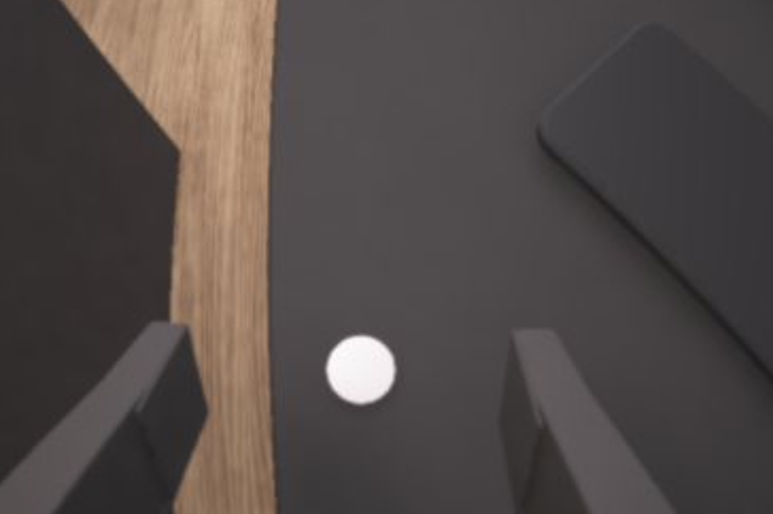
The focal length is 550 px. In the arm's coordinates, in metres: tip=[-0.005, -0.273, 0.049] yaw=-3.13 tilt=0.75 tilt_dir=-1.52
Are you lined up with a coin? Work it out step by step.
Coin: pixel (362, 370)
Where the gripper would land if lowered vertically: (367, 388)
Offset right in the image ~ -0.001 m
Offset up in the image ~ 0.005 m
Image right, in the arm's axes = (cos(yaw), sin(yaw)) = (cos(-3.13), sin(-3.13)) = (-1.000, -0.012)
Image up, in the arm's axes = (-sin(yaw), cos(yaw)) = (0.012, -1.000)
Move = offset right * image right + offset up * image up = -0.001 * (-1.000, -0.012) + 0.005 * (0.012, -1.000) = (0.001, -0.005) m
Goal = tip + move = (-0.005, -0.273) + (0.001, -0.005) = (-0.004, -0.278) m
Distance to move = sqrt(0.001**2 + (-0.005)**2) = 0.005 m
Lined up (within 0.02 m)? 0.005 < 0.02, so yes
